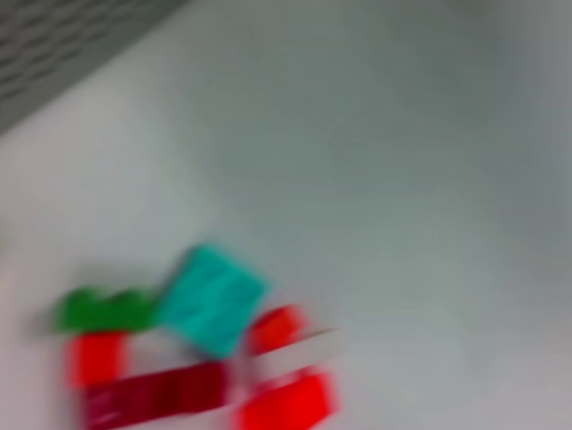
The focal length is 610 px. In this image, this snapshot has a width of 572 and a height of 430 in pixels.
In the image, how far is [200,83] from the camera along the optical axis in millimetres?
240

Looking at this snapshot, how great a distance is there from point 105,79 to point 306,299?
113 mm

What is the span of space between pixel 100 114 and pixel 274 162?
2.67 inches

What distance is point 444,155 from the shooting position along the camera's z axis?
0.27 meters

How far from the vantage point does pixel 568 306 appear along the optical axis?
272 mm

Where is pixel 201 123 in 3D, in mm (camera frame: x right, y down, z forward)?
(-33, -36, 237)

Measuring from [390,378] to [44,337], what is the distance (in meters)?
0.13

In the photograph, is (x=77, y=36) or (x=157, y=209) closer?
(x=77, y=36)

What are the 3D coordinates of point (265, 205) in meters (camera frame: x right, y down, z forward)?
(-0.008, -0.004, 0.239)

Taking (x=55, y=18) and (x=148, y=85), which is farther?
(x=148, y=85)

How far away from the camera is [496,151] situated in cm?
27.4

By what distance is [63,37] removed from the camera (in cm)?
17.5

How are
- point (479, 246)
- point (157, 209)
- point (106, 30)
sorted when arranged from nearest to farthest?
point (106, 30), point (157, 209), point (479, 246)

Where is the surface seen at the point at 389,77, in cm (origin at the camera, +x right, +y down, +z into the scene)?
(4.5, -5.9, 26.5)

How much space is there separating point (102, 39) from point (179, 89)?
4.5 centimetres

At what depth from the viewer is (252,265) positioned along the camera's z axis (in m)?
0.23

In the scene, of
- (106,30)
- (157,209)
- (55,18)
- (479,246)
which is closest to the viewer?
(55,18)

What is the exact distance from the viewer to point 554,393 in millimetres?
262

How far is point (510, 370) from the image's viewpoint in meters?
0.26

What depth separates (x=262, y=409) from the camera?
21.6 centimetres

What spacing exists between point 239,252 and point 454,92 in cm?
12.2

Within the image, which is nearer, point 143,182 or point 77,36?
point 77,36

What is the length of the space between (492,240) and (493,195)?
20mm
